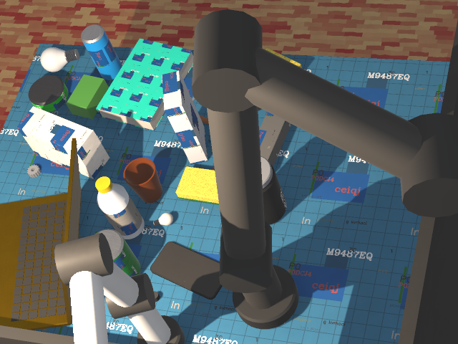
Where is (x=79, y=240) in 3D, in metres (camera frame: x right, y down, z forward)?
(-0.221, 0.101, 1.494)

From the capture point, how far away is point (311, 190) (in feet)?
6.494

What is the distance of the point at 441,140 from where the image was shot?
124.5cm

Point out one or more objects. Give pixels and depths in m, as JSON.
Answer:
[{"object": "cup", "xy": [143, 179], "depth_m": 2.067}, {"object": "can", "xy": [101, 51], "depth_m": 2.194}]

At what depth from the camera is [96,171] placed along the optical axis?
2128 mm

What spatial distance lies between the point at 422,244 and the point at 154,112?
0.845 m

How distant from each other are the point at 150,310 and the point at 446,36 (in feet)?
5.893

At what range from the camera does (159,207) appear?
2.047m

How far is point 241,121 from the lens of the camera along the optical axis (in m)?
1.365

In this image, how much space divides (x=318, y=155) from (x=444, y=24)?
1.382m

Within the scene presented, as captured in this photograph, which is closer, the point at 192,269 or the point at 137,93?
the point at 192,269

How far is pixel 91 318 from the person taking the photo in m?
1.463

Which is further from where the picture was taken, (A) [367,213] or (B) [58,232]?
(B) [58,232]

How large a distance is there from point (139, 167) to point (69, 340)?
0.498 meters

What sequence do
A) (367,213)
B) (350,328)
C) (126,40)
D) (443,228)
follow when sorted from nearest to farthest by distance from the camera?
1. (443,228)
2. (350,328)
3. (367,213)
4. (126,40)

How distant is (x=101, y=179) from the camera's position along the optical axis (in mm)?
1915

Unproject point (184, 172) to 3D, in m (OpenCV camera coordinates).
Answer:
(-0.089, 0.001, 2.050)

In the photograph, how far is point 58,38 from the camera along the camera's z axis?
11.897 ft
